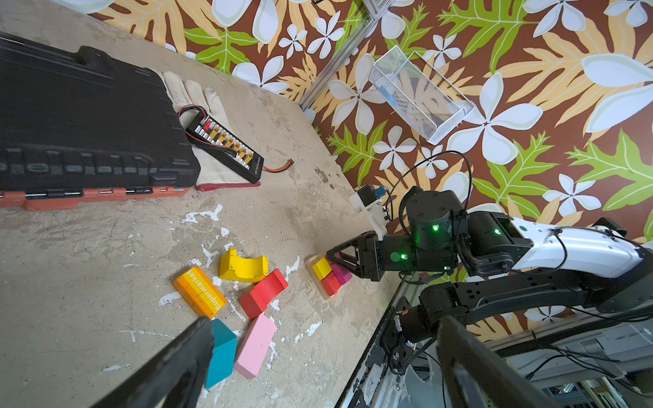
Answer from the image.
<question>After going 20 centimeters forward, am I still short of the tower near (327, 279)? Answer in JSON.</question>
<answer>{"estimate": true}</answer>
